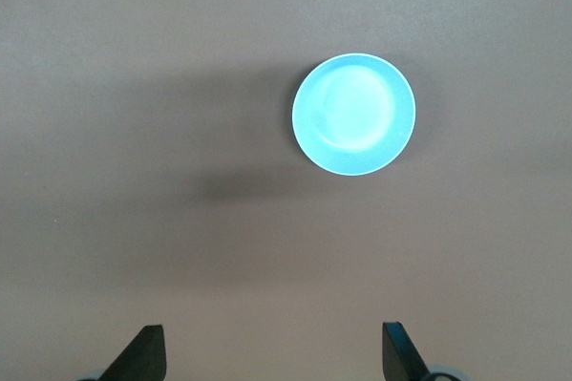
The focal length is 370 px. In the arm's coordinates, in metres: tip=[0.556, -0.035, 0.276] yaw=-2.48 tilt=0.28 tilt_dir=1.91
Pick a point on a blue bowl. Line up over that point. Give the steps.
Blue bowl: pixel (354, 103)
Going straight down, the gripper lands at: (308, 156)
Gap right in the image ≈ 0.050 m
Gap up in the image ≈ 0.059 m
Image right, in the arm's axes = (cos(yaw), sin(yaw)) = (cos(-2.48), sin(-2.48)) = (-0.789, -0.614)
Image up, in the arm's axes = (-sin(yaw), cos(yaw)) = (0.614, -0.789)
Move = gap right × image right + gap up × image up = 0.050 × (-0.789, -0.614) + 0.059 × (0.614, -0.789) = (-0.003, -0.077) m
Target = tip + move = (0.556, -0.035) + (-0.003, -0.077) = (0.553, -0.112) m
Distance to move = √((-0.003)² + (-0.077)²) = 0.077 m
Already lined up (within 0.02 m)? 0.077 ≥ 0.02, so no
